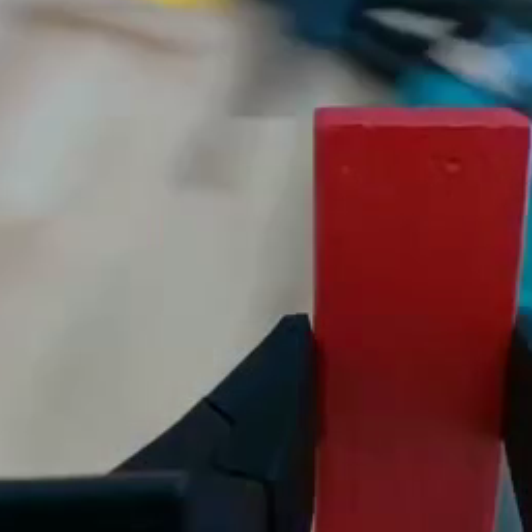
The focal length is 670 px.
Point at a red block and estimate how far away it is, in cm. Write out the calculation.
Location: (419, 168)
Endpoints: (319, 352), (506, 352)
Span in pixels = 506 - 319 = 187 px
Actual span ~ 2.6 cm
Depth = focal length * actual span / span in pixels = 670 * 2.6 / 187 = 9.3 cm
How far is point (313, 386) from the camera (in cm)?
9.3
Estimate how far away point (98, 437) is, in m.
0.316
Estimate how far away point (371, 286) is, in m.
0.093
